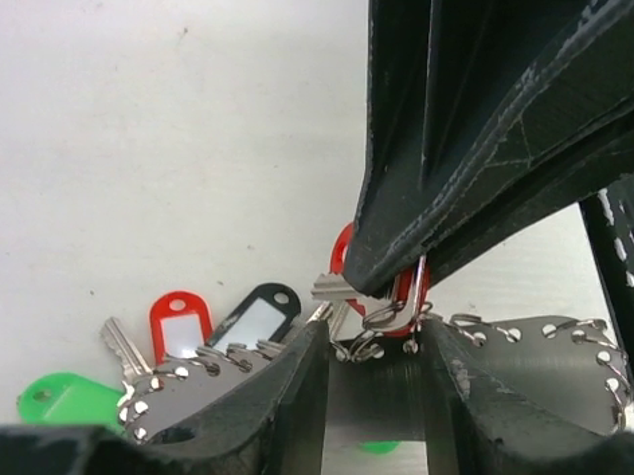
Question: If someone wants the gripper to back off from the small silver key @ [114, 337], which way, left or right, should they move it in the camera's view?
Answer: Right.

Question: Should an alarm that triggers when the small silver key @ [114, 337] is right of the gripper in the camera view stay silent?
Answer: Yes.

